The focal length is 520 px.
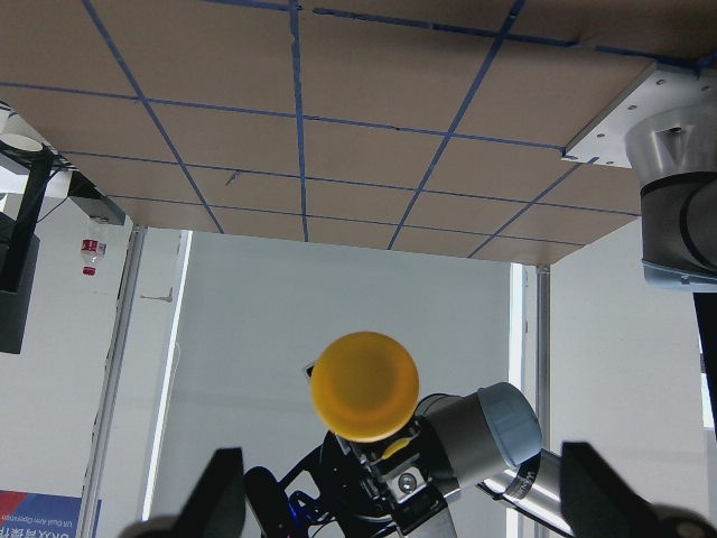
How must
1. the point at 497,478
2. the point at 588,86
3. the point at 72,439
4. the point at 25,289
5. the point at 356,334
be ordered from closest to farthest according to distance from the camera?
the point at 356,334 → the point at 497,478 → the point at 588,86 → the point at 25,289 → the point at 72,439

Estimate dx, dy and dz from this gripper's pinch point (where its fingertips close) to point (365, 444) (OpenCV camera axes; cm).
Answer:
(-0.9, 2.9, 9.8)

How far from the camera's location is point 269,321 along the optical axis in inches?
101.94

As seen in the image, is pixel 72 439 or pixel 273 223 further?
pixel 72 439

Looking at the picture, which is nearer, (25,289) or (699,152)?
(699,152)

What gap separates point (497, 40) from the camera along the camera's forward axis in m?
0.605

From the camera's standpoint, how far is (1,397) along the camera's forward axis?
2440mm

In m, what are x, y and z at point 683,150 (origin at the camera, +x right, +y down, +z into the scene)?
(0.430, -0.157, 0.690)

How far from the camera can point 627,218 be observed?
1118mm

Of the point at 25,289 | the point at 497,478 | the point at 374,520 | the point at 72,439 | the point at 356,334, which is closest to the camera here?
the point at 356,334

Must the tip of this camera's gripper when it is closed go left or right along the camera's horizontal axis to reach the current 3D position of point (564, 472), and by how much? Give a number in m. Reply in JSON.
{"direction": "right", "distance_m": 0.045}

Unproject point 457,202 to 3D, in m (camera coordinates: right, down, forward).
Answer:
(0.206, -0.142, 1.110)

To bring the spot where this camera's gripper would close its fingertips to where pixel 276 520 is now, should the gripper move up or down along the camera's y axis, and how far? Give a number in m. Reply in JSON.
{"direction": "down", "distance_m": 0.112}

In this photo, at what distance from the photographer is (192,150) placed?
96.5 centimetres

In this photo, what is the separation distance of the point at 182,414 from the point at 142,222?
1.356 metres

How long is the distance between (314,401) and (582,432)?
272.2 centimetres

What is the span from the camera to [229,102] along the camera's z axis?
78.9cm

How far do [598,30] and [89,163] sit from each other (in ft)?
3.121

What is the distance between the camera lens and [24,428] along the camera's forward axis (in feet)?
7.942

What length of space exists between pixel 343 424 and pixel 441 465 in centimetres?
31.4

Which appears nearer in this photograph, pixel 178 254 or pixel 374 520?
pixel 374 520

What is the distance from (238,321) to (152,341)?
0.421 metres

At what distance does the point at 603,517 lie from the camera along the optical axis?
12.0cm

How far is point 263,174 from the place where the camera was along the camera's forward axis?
1046 mm

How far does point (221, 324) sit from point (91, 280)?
67.1 cm

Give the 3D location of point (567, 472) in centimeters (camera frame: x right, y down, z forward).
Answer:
(5.6, 5.5, 14.1)

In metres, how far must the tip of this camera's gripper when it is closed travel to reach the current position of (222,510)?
0.058
